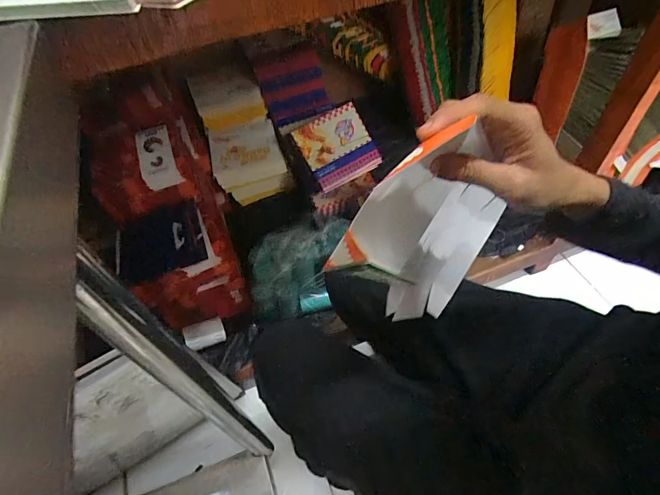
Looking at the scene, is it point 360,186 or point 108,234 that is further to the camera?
point 360,186

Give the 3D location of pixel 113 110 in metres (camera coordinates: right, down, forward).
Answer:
(-0.462, -0.293, 0.828)

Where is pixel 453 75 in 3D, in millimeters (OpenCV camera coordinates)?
(354, -494, 1110)

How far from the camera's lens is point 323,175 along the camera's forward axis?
95.9 cm

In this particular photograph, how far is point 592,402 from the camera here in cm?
36.5

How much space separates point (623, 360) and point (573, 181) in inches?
7.65

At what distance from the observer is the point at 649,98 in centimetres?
64.0

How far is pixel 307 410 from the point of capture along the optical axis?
48.6 cm

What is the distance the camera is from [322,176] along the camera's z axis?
0.960 metres

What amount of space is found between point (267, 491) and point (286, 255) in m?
0.459

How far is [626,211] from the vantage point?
0.305 m

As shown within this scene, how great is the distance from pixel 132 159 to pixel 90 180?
0.339ft

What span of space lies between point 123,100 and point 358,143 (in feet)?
1.753

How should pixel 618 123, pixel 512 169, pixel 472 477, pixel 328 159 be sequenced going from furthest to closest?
pixel 328 159, pixel 618 123, pixel 472 477, pixel 512 169

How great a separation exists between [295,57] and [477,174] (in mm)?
972

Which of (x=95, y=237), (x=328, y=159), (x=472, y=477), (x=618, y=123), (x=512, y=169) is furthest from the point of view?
(x=328, y=159)

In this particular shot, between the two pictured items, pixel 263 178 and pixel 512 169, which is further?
pixel 263 178

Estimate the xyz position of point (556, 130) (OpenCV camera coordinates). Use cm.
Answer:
(59.8, -31.0, 102.3)

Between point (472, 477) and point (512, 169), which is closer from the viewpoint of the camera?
point (512, 169)

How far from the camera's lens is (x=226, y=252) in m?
0.737

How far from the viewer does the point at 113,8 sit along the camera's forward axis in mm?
226

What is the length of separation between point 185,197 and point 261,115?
488 millimetres

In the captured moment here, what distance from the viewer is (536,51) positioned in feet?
3.454
